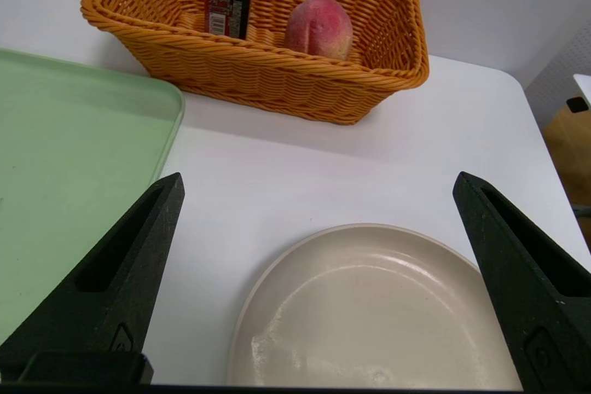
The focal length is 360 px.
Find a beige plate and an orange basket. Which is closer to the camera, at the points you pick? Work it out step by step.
Beige plate: pixel (368, 315), depth ~ 26.0 cm
Orange basket: pixel (243, 71), depth ~ 31.9 cm
Compare the depths: 26.0 < 31.9
Closer: beige plate
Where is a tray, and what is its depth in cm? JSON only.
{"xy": [54, 135], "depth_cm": 31.3}
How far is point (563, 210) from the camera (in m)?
0.365
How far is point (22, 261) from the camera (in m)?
0.247
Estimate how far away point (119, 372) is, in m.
0.060
